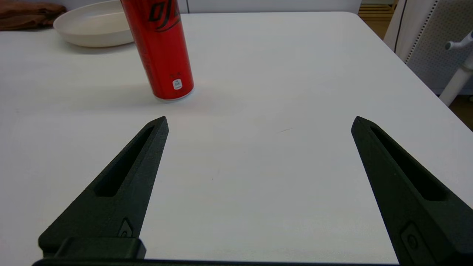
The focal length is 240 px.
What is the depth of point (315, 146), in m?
0.278
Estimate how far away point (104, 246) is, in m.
0.064
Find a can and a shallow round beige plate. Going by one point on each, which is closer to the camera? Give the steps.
Can: at (153, 15), depth ≈ 25.7 cm
Shallow round beige plate: at (92, 26), depth ≈ 54.2 cm
Depths: 25.7 < 54.2
Answer: can
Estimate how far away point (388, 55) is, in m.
0.421
